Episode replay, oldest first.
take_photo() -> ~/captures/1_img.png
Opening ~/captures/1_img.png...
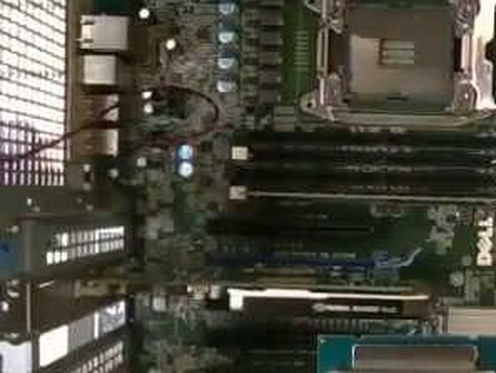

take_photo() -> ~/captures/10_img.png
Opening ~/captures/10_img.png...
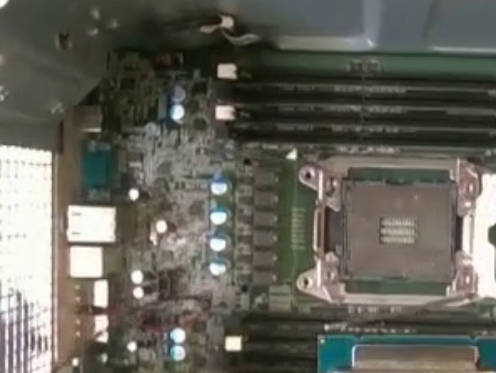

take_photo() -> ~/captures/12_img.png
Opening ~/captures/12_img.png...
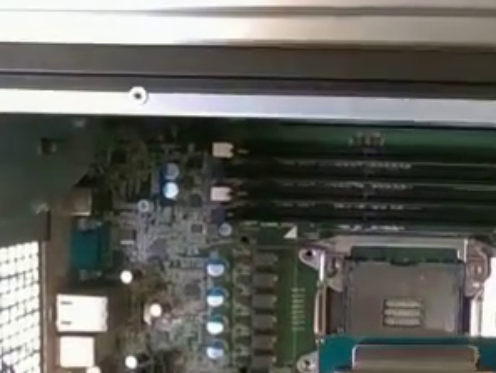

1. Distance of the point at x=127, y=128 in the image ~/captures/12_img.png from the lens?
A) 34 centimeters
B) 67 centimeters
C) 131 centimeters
A
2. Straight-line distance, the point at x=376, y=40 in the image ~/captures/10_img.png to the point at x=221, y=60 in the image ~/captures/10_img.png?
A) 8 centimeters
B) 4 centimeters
A
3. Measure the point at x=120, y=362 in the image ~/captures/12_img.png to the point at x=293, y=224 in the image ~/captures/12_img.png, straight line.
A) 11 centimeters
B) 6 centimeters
A
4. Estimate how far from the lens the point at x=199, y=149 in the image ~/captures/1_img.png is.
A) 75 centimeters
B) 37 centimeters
B
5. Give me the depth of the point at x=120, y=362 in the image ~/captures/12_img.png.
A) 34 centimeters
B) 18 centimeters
A
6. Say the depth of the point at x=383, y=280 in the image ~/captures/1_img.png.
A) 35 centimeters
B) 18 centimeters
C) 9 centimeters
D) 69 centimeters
A
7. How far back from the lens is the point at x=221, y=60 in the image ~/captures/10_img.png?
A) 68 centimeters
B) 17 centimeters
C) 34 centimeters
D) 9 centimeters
C
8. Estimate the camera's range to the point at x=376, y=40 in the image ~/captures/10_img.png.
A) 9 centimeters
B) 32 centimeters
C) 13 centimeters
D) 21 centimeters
B
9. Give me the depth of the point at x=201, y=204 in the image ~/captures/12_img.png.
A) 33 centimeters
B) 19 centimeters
A
